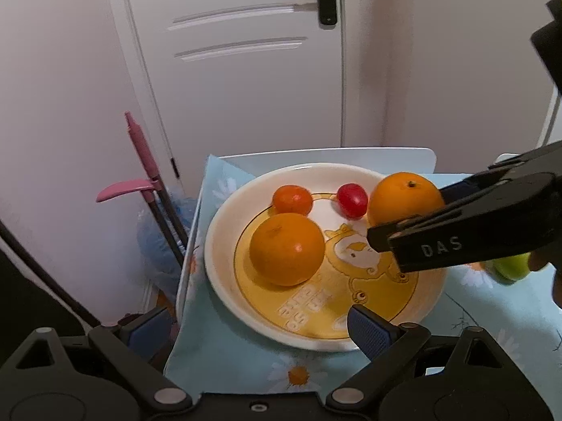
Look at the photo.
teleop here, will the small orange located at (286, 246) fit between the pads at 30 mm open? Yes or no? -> no
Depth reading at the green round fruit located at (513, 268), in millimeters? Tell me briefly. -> Close to 198 mm.
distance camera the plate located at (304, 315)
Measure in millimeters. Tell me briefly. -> Around 223 mm.
